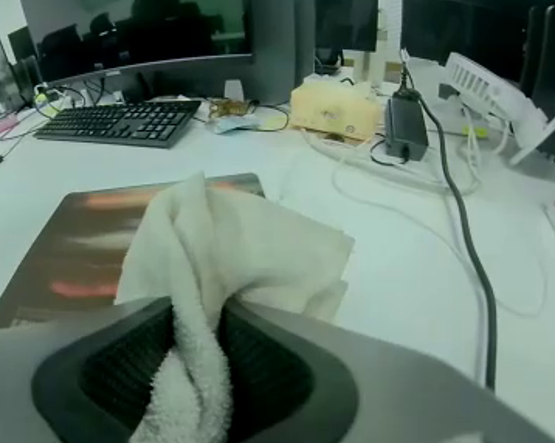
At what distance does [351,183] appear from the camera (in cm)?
23.1

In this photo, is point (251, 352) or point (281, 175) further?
point (281, 175)

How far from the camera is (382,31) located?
0.42 m

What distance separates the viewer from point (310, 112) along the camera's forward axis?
0.28 meters

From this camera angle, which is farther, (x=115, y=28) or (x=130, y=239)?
(x=115, y=28)

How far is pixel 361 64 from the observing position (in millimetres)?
470

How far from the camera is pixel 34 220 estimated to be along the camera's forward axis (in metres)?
0.16

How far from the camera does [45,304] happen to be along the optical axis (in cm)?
10.8

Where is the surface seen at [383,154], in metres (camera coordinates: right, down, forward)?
(0.127, -0.075, 0.271)

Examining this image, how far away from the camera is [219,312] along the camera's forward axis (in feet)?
0.35

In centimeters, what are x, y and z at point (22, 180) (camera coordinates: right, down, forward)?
(-36.1, -4.8, 20.3)

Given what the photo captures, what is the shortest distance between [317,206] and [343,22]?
0.45 meters

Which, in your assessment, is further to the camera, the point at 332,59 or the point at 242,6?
the point at 332,59

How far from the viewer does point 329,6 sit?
0.38 metres

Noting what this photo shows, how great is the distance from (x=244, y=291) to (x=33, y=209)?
26.2 cm

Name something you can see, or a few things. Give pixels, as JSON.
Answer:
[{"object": "cloth", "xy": [245, 247]}]

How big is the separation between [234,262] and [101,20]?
46.2 centimetres

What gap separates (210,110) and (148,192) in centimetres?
21.0
